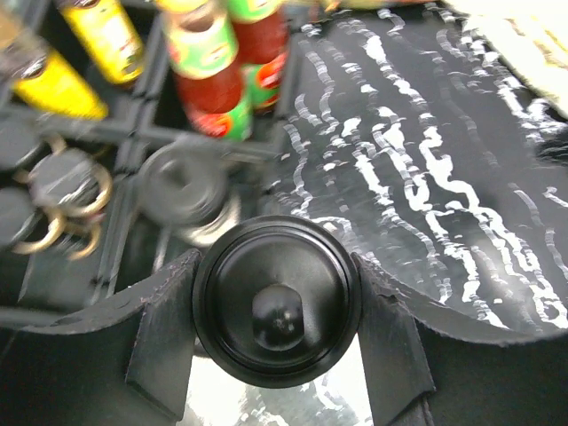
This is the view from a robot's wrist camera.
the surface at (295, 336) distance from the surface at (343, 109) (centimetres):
32.5
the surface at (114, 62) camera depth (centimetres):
33.2
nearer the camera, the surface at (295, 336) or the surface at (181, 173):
surface at (295, 336)
